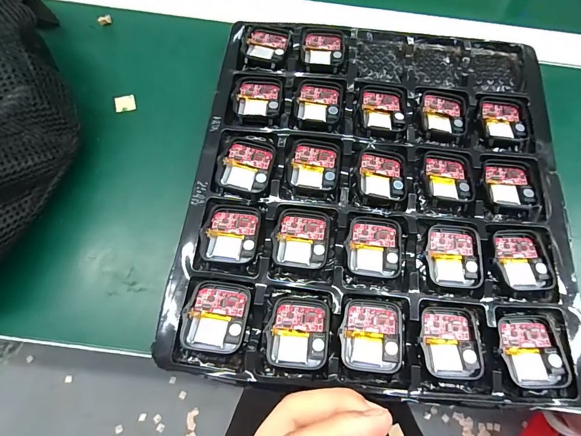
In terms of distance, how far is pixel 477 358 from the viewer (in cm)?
19.4

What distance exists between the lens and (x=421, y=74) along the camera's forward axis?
0.903ft

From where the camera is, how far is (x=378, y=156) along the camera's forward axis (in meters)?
0.248

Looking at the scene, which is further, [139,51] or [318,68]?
[139,51]

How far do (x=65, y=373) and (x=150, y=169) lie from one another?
0.851 metres

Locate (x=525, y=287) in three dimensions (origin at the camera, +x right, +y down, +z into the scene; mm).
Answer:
(157, 46, 207)

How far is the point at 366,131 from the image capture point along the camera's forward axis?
0.828 ft

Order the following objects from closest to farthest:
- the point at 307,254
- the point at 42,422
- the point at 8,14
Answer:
the point at 307,254, the point at 8,14, the point at 42,422

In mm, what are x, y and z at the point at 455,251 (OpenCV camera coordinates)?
(114, 23, 218)

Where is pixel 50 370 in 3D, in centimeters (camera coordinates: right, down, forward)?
(-58.7, 37.7, 89.1)

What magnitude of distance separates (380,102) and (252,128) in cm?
10.4

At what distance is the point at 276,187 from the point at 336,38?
0.154m

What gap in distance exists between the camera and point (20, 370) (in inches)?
35.26

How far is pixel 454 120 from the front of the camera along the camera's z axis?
0.252 meters

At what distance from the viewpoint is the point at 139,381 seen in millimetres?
872

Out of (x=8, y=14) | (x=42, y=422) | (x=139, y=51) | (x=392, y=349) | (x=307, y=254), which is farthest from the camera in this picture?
(x=42, y=422)

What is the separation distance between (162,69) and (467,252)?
0.999ft

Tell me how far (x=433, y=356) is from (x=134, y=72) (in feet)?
1.111

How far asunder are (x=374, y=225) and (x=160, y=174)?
0.176 meters

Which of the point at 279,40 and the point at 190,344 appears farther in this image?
the point at 279,40

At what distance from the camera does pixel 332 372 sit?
0.199m

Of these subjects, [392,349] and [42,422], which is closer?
[392,349]

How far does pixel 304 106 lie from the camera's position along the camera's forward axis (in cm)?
26.7
